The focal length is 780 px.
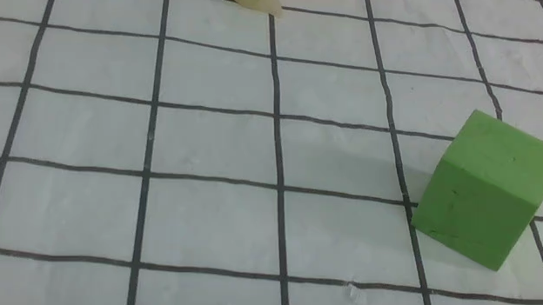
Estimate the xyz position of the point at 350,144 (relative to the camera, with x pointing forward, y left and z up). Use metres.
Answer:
(0.311, -0.031, 0.003)

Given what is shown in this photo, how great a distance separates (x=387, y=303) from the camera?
25.7 centimetres

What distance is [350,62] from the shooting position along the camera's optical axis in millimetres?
350

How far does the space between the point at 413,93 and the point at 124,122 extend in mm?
127

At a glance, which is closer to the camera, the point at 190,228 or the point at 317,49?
the point at 190,228

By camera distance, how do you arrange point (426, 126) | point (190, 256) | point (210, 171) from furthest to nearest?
point (426, 126)
point (210, 171)
point (190, 256)

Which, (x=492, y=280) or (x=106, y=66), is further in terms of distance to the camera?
(x=106, y=66)

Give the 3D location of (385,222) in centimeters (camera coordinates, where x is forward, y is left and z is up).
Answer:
(28.4, -4.1, -2.5)

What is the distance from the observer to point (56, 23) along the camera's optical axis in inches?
13.06

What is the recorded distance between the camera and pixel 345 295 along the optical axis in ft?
0.84

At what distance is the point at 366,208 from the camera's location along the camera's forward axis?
0.941 ft

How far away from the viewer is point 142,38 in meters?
0.34

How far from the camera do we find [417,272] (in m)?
0.27

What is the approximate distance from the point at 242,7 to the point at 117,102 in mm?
92

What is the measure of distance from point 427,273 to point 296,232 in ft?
0.15

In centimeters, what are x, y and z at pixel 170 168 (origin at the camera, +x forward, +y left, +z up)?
(28.3, 3.7, -0.6)

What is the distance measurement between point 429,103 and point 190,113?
0.10 m

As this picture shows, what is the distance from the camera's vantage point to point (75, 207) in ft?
0.86

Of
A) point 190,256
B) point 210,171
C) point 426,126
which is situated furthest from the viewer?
point 426,126

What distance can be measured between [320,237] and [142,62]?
0.359ft

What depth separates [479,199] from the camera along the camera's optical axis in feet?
0.86

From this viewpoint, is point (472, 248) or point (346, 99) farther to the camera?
point (346, 99)

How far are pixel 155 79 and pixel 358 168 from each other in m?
0.09
